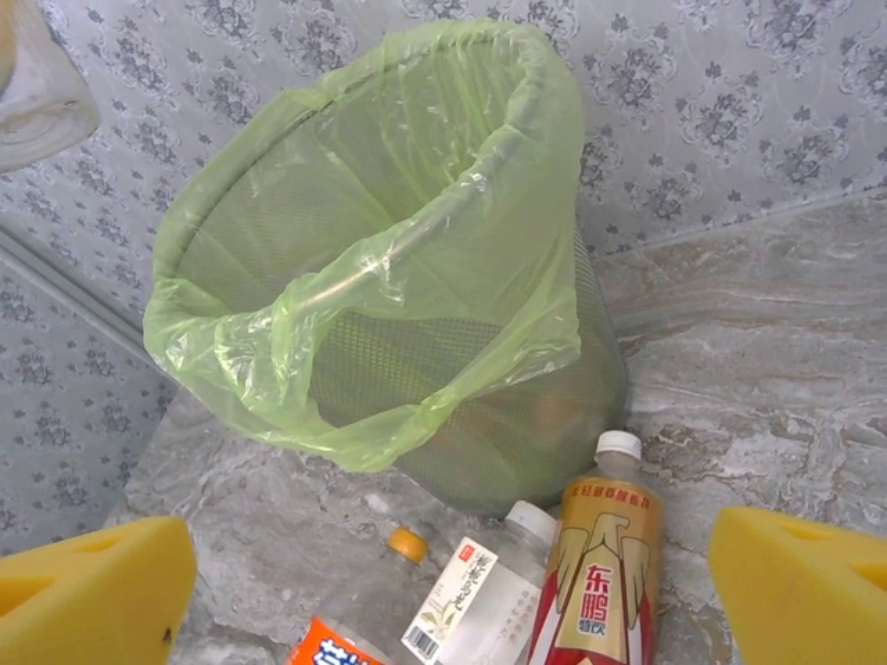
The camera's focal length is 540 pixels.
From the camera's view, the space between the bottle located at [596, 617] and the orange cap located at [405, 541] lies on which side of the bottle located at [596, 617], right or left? left
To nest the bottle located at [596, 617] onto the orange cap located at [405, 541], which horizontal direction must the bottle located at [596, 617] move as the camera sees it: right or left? left
